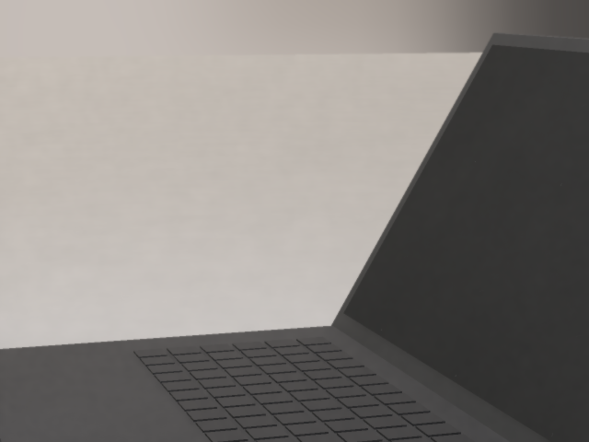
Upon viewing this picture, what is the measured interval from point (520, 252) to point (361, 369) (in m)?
0.111

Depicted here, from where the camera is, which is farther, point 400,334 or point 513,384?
point 400,334

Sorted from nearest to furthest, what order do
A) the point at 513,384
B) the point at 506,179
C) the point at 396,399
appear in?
1. the point at 513,384
2. the point at 396,399
3. the point at 506,179

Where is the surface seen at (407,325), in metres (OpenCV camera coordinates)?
(0.061, 0.057, 0.851)

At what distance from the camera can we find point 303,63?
14.375 feet

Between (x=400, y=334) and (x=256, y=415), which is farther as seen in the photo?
(x=400, y=334)

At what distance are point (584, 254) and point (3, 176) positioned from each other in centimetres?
117.3

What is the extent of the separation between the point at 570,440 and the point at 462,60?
3.885 meters

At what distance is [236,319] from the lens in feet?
3.337

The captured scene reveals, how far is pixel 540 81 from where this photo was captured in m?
0.856

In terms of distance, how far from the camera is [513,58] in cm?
90.2

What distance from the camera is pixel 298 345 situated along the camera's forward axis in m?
0.888

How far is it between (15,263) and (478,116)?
0.467 metres

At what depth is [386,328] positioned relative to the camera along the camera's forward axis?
87.3 centimetres

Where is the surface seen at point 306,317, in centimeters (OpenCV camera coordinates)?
(0.8, 6.3, 102.4)

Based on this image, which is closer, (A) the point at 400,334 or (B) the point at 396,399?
(B) the point at 396,399

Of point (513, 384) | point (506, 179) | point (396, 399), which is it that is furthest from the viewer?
point (506, 179)

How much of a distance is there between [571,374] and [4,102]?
2.374m

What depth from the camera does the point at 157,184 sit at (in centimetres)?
171.4

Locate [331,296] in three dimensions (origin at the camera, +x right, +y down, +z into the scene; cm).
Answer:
(2.6, 5.2, 109.4)

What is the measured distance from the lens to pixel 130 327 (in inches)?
39.25

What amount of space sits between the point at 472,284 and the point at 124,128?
1.635m

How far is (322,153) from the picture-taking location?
2.024 metres
